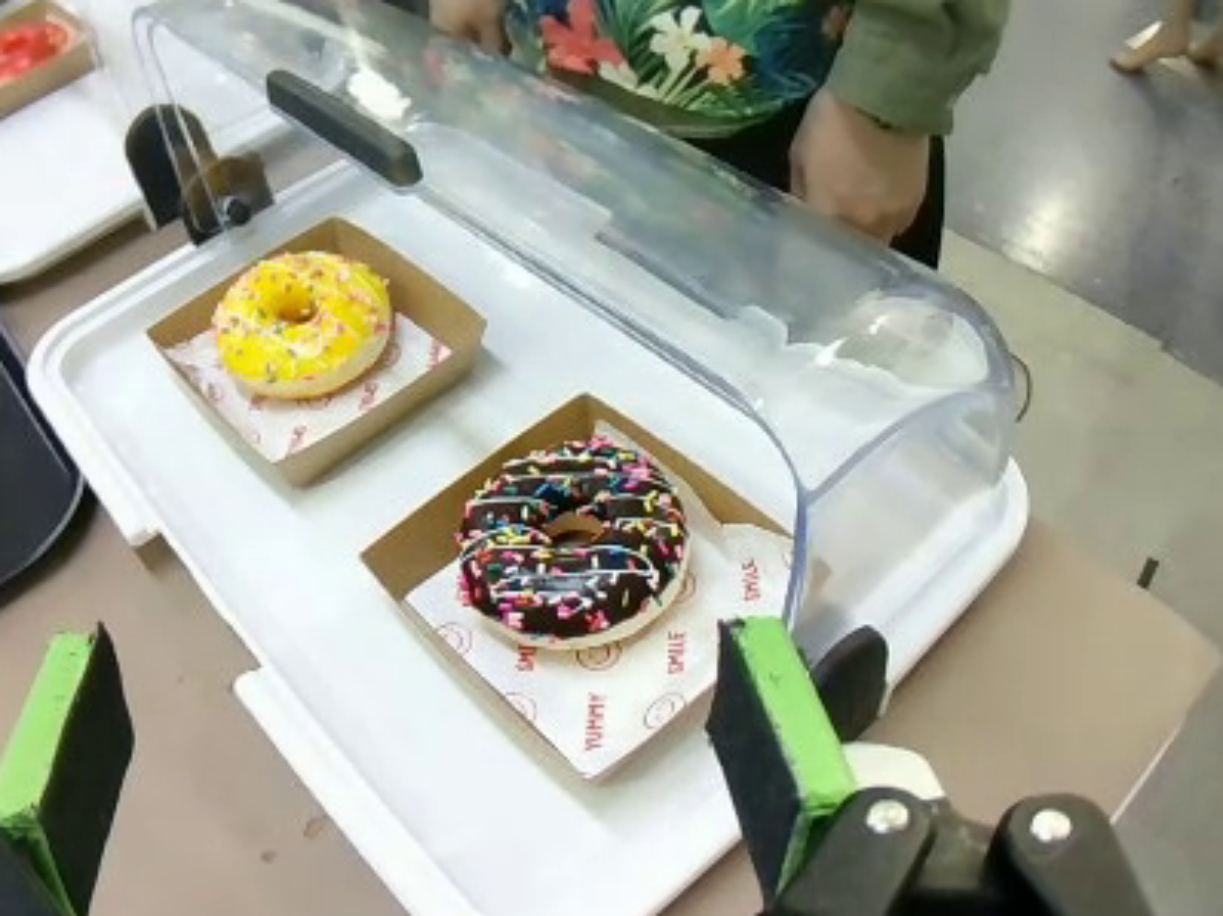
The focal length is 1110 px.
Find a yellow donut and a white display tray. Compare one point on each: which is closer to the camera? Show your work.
Yellow donut: at (308, 320), depth ≈ 58.1 cm
White display tray: at (525, 865), depth ≈ 37.0 cm
Comparison: 37.0 < 58.1
Closer: white display tray
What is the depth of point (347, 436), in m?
0.520
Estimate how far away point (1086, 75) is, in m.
2.171
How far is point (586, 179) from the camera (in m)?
0.376
